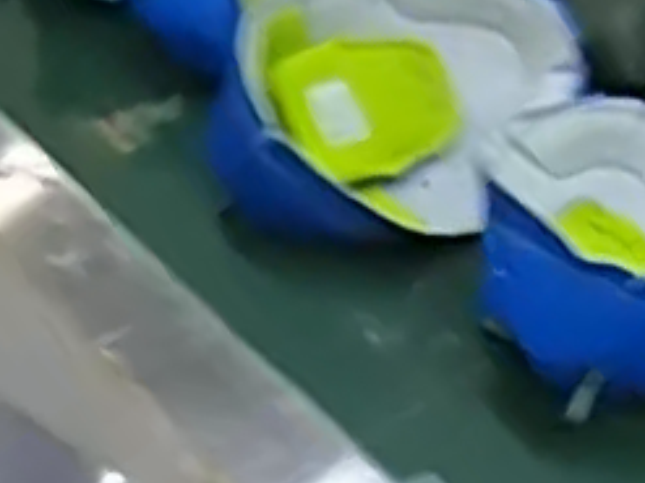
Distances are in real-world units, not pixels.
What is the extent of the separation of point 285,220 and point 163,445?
0.685ft

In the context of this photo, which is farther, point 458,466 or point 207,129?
point 207,129

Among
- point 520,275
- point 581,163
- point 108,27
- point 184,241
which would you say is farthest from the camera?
point 108,27

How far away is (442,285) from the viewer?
77.2 centimetres

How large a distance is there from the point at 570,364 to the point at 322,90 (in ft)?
0.741

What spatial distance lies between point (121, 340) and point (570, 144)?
24.6 centimetres

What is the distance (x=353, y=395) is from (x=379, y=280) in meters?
0.077

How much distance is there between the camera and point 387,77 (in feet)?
2.677

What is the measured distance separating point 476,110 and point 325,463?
0.247 metres

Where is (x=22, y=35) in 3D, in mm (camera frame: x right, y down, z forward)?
(-202, -139, 1016)

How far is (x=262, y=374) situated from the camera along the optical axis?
0.690m

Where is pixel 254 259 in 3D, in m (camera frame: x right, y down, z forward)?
(-0.037, 0.010, 0.811)

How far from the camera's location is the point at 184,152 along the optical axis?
2.808 feet

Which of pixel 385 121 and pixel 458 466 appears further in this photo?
pixel 385 121

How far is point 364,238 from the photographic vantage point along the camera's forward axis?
2.592ft

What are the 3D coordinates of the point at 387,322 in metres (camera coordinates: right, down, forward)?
(0.033, 0.041, 0.761)

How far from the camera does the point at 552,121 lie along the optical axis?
76.2 centimetres

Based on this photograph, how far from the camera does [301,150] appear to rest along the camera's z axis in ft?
2.548

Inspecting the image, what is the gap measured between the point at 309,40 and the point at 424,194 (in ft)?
0.349

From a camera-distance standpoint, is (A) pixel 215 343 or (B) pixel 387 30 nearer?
(A) pixel 215 343

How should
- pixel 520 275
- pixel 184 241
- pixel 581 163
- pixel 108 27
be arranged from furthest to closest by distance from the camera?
pixel 108 27, pixel 184 241, pixel 581 163, pixel 520 275

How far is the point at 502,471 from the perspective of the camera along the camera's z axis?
687 millimetres

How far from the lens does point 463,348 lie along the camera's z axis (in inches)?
29.11
